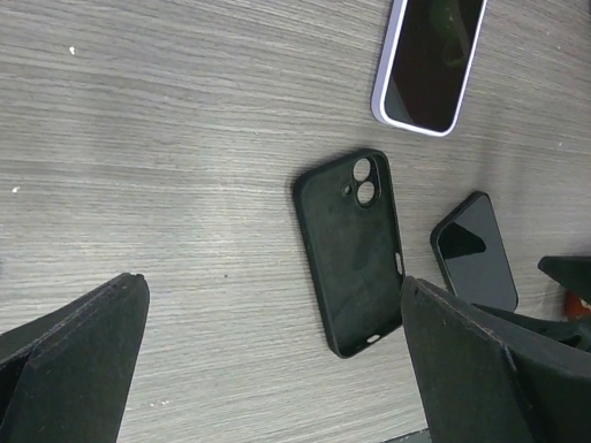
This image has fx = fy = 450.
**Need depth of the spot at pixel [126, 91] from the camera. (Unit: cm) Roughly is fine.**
About 23 centimetres.

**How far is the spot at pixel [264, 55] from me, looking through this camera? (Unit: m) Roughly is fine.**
About 0.27 metres.

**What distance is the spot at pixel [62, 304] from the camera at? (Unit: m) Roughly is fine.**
About 0.24 metres.

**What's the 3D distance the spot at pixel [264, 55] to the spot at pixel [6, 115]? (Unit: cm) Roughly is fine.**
About 14 centimetres.

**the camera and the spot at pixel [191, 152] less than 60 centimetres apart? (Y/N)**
Y.

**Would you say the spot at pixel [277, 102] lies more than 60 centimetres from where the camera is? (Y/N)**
N.

